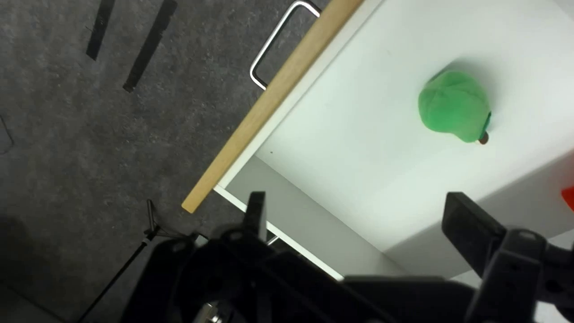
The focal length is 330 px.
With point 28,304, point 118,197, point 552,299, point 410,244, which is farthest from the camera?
point 28,304

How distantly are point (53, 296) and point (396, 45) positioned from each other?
3.572 meters

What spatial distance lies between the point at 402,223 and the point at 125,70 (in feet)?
4.287

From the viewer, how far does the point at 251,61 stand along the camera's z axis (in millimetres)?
1191

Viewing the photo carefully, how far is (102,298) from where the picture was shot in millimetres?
2522

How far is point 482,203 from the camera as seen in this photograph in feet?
1.405

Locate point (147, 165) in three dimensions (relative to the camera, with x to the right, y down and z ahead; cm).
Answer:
(-70.2, 1.9, 163.5)

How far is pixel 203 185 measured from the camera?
383 mm

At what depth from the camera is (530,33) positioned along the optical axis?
316 mm

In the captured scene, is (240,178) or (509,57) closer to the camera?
(509,57)

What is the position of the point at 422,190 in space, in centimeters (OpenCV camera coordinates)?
(18.1, 3.9, 44.4)

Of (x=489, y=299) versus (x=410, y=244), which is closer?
(x=489, y=299)

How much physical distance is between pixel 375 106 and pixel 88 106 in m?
1.545

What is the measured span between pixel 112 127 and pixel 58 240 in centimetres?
129.0

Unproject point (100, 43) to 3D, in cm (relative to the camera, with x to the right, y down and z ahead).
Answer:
(-76.0, -47.8, 132.9)

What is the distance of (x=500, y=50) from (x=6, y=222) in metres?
3.075

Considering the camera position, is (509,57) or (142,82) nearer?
(509,57)

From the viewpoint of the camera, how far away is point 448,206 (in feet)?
0.510

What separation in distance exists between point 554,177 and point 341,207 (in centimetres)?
26.1

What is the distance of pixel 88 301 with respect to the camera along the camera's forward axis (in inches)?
108.12

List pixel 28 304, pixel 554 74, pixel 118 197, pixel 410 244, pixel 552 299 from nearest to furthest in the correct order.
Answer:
pixel 552 299 → pixel 554 74 → pixel 410 244 → pixel 118 197 → pixel 28 304

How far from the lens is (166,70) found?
131.1 cm

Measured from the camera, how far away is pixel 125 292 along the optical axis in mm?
2377
